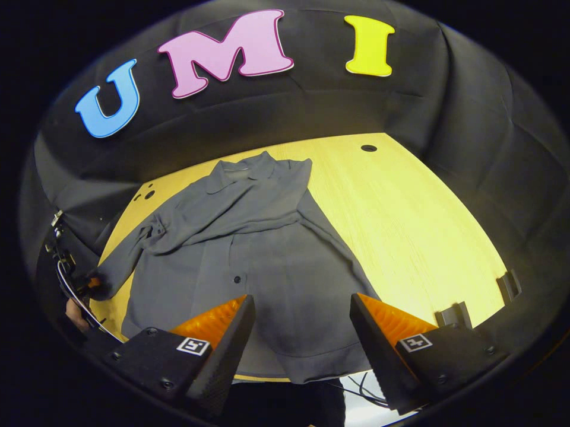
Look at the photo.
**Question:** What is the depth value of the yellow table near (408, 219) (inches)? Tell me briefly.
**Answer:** Somewhere near 13 in.

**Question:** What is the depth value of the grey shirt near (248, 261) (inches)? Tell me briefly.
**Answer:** Somewhere near 13 in.

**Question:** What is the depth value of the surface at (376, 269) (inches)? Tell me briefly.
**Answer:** Somewhere near 11 in.

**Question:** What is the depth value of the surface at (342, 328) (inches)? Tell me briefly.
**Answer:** Somewhere near 9 in.

